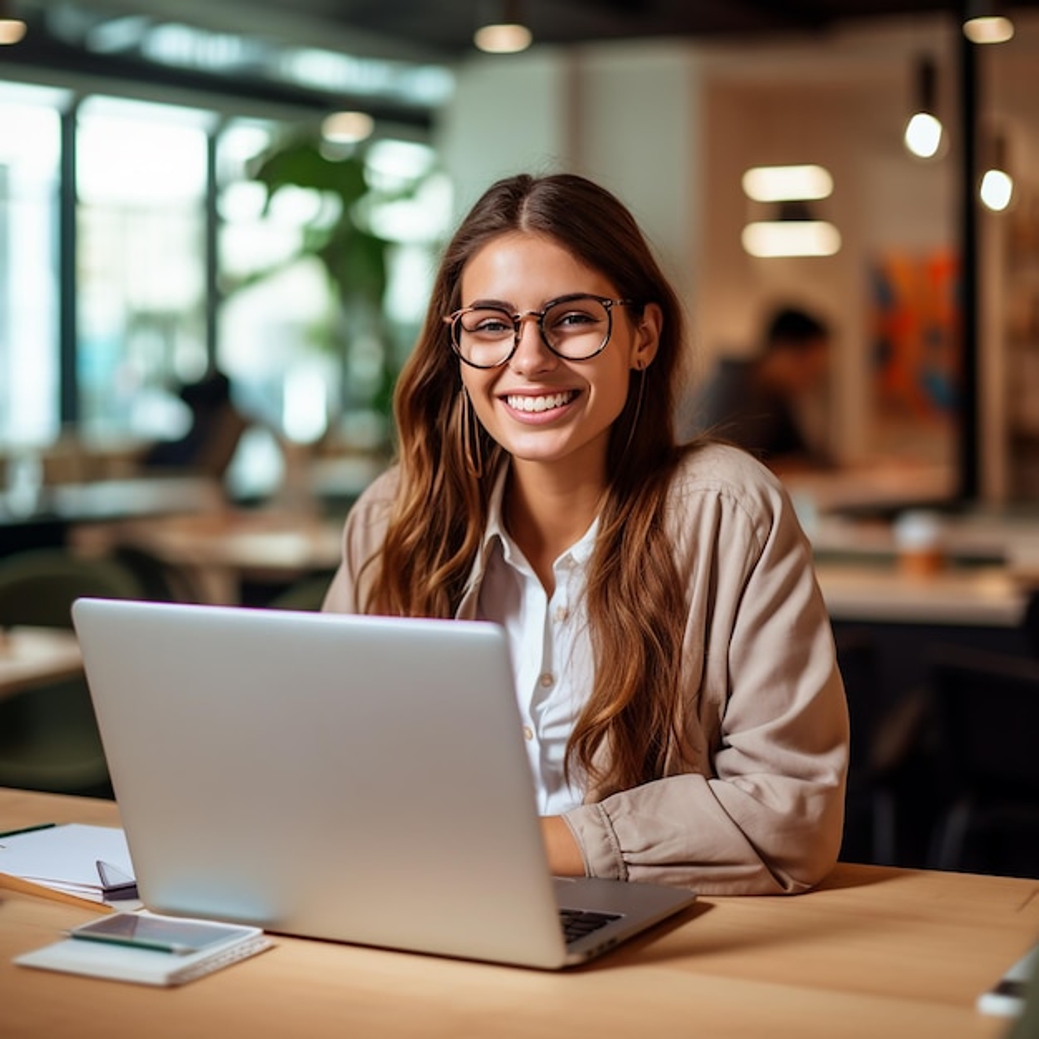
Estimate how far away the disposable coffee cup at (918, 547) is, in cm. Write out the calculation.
Edge pixels: (919, 511), (919, 575)
True size across the view ≈ 18.0 cm
Apparent size = 575 − 511 = 64 px
Focal length ≈ 1790 px
Distance = focal length × true size / apparent size = 1790 × 18.0 / 64 = 503.4 cm
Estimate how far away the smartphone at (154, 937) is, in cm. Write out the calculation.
Edge pixels: (98, 920), (262, 939)
True size across the view ≈ 14.1 cm
Apparent size = √((262 − 98)² + (939 − 920)²) = 165 px
Distance = focal length × true size / apparent size = 1790 × 14.1 / 165 = 153.0 cm
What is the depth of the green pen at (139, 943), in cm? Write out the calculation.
Edge pixels: (71, 932), (194, 951)
True size across the view ≈ 10.4 cm
Apparent size = √((194 − 71)² + (951 − 932)²) = 124 px
Distance = focal length × true size / apparent size = 1790 × 10.4 / 124 = 150.1 cm
